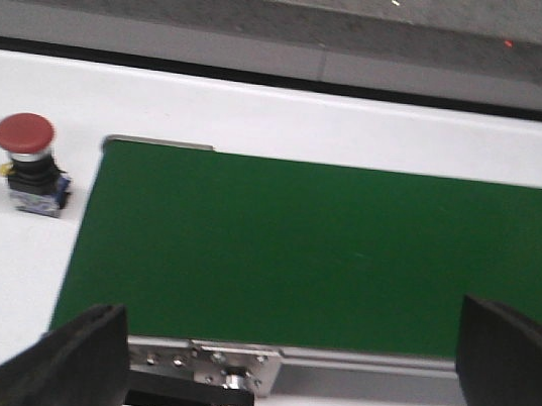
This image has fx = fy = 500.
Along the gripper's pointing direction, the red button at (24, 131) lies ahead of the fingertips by 25.3 cm.
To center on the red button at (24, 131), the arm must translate left.
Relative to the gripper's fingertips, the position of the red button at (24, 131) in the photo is higher.
